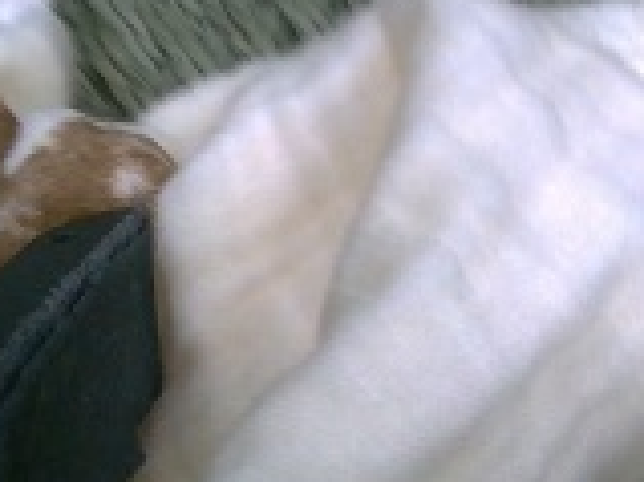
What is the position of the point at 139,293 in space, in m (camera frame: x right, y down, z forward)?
(-0.019, 0.005, 0.095)

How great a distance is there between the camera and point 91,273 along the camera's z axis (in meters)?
0.085

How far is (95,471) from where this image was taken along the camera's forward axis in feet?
0.280

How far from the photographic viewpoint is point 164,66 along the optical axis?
0.144 metres

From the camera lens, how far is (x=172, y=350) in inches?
4.00

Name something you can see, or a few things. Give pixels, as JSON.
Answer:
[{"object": "white cloth", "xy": [484, 326]}]

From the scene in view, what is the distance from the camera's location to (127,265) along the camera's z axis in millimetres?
92

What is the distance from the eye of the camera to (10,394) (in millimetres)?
70

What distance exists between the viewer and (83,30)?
0.147m

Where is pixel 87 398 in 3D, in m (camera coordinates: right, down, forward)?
(-0.021, 0.014, 0.084)

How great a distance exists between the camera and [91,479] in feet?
0.277
